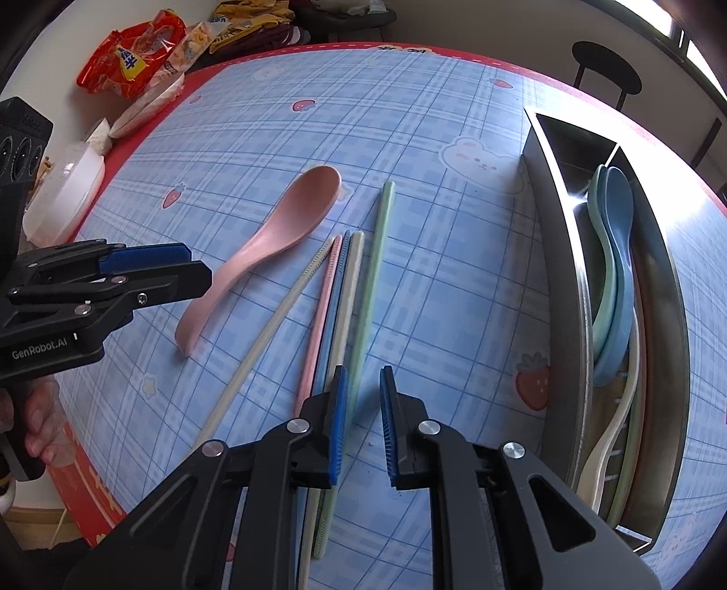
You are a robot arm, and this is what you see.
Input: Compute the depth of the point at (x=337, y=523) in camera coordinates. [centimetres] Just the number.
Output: 10.8
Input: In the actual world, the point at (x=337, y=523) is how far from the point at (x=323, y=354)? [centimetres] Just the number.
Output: 9.1
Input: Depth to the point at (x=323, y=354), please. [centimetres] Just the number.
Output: 14.0
